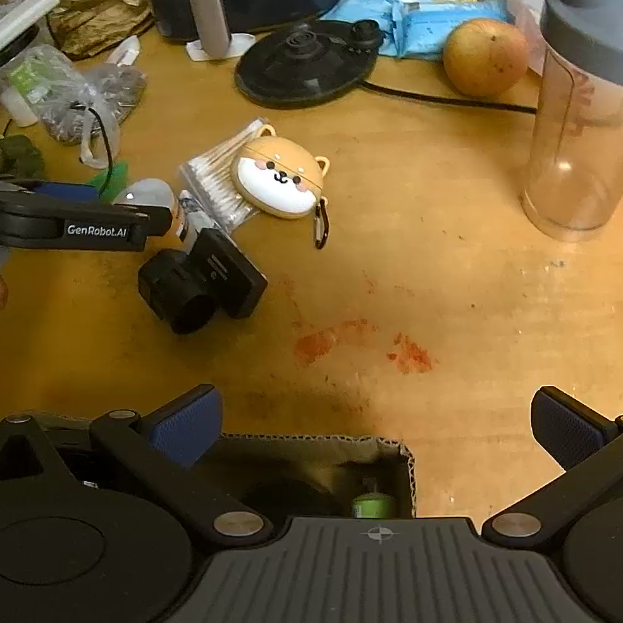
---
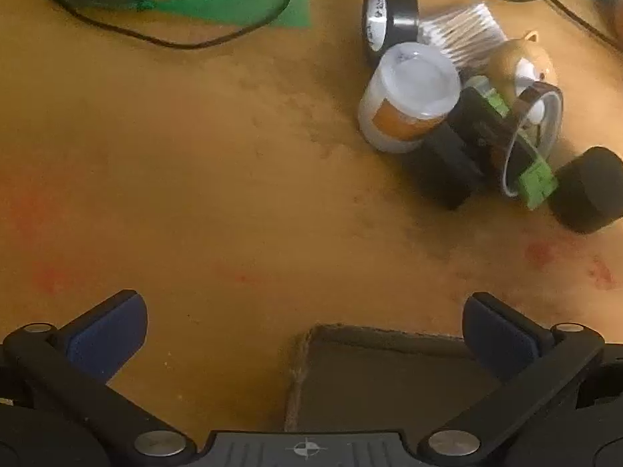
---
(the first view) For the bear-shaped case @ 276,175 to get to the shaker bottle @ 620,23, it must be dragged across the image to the right.
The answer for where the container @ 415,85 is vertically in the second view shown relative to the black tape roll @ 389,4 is down.
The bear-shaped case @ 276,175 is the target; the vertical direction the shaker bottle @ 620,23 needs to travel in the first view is down.
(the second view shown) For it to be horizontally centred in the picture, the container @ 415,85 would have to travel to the left.
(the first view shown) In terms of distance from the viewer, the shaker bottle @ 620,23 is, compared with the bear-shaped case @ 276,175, closer.
